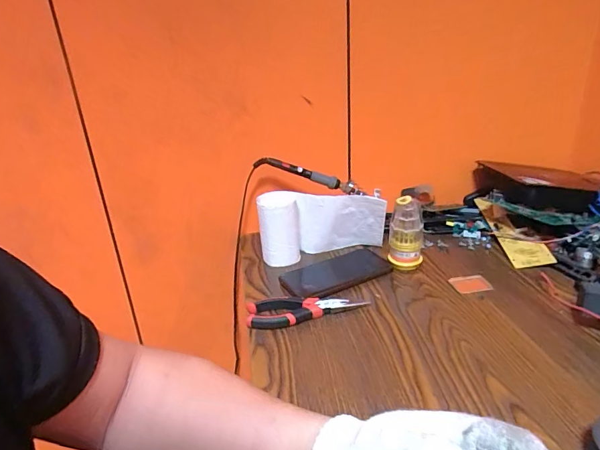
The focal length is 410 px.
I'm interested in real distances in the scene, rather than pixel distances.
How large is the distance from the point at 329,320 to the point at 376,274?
12.1cm

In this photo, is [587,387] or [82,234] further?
[82,234]

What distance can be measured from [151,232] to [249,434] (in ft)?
1.82

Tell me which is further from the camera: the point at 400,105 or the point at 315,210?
the point at 315,210

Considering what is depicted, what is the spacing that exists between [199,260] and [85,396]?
0.48m

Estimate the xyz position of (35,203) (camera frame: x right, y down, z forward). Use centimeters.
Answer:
(-45.7, -3.7, 72.8)

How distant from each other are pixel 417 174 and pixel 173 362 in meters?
0.58

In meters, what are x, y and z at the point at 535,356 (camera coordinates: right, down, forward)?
(0.253, 0.141, 0.431)

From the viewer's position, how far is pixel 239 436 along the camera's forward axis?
1.037ft

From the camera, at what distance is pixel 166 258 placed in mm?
811

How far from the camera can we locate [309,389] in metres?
0.43

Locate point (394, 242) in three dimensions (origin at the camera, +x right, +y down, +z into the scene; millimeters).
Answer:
(143, 26, 609)

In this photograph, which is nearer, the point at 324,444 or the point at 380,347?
the point at 324,444

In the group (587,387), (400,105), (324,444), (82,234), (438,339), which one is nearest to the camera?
(324,444)

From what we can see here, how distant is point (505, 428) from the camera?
0.23 metres

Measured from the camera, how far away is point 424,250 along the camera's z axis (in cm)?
66.2

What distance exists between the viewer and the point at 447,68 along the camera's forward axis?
1.631 feet

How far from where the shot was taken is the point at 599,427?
0.33 meters

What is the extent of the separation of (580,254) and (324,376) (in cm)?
41.1

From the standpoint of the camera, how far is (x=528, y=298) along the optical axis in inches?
20.68

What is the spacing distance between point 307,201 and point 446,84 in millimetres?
266

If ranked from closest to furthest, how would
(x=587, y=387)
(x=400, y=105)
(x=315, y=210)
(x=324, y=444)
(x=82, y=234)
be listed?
(x=324, y=444) < (x=587, y=387) < (x=400, y=105) < (x=315, y=210) < (x=82, y=234)

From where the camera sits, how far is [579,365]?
16.45 inches
